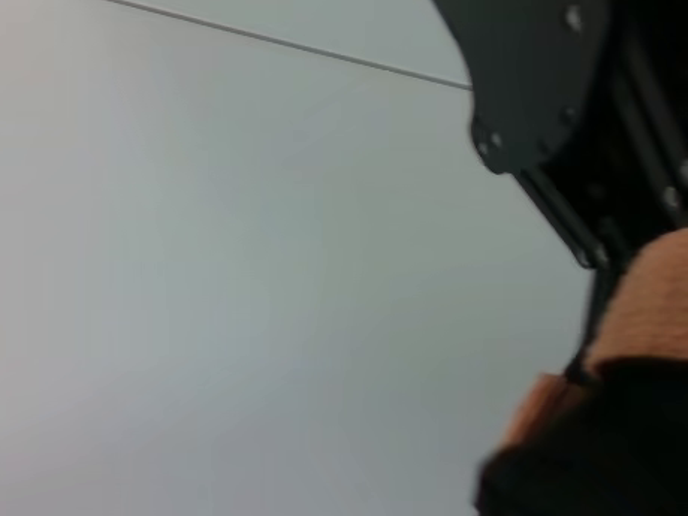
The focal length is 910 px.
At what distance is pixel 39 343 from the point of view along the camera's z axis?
1.751 ft

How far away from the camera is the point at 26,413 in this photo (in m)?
0.523

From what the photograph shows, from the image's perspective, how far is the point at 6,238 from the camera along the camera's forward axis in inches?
21.80

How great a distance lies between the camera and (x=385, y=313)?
20.72 inches

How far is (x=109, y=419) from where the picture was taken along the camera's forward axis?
0.519m

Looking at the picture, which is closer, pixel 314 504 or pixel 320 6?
pixel 314 504

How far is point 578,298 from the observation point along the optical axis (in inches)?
20.56

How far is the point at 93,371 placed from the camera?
0.527 metres

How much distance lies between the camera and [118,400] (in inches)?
20.55

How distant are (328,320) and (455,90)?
0.541 feet

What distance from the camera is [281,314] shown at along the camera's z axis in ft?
1.738

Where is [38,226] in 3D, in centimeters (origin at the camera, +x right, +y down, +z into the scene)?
(-18.9, -1.9, 55.5)

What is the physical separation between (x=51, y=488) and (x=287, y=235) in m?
0.198

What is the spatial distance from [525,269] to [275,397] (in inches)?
6.28

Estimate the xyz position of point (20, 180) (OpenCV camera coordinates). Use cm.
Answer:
(-20.4, -4.9, 56.5)

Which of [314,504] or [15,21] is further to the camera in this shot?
[15,21]

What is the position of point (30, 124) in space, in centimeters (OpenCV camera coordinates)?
(-20.2, -8.6, 57.7)

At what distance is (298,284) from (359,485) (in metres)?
0.118

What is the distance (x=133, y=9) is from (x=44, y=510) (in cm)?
32.4

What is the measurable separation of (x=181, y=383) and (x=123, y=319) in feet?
0.175
